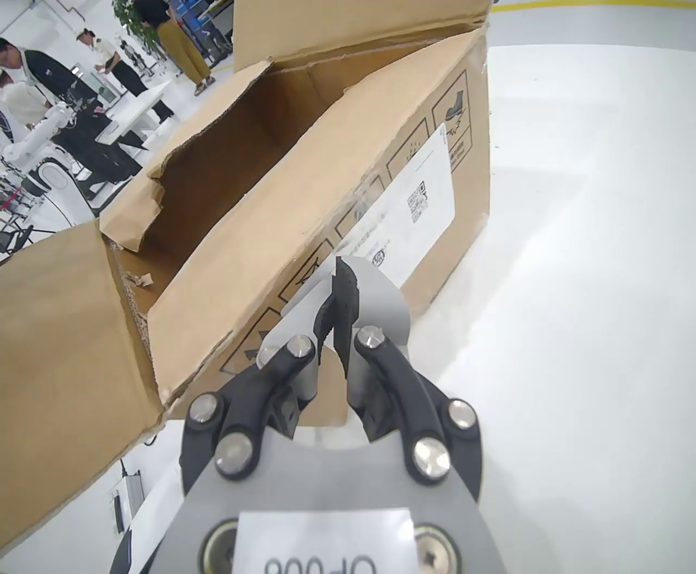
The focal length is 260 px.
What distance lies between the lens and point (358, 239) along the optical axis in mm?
134

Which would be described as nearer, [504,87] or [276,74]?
[276,74]

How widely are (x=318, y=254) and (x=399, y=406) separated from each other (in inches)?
2.85

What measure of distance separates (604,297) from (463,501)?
216 mm

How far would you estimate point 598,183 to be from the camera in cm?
21.3

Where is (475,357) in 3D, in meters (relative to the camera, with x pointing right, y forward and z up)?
(0.107, 0.195, -0.060)

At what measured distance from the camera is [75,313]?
0.154 meters

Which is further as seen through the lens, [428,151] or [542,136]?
[542,136]

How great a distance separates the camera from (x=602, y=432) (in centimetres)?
14.3

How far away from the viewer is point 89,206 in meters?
1.834

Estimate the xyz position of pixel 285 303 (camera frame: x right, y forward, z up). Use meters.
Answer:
(-0.023, 0.120, -0.011)

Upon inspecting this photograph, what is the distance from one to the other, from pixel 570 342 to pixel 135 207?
14.40 inches

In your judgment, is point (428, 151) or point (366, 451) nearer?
point (366, 451)

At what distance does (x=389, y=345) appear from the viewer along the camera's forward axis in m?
0.081

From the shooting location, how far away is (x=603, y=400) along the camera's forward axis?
0.493 ft

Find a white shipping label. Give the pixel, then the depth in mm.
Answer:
(419, 212), 161 mm

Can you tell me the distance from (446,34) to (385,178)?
0.106m

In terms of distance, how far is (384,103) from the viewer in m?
0.134
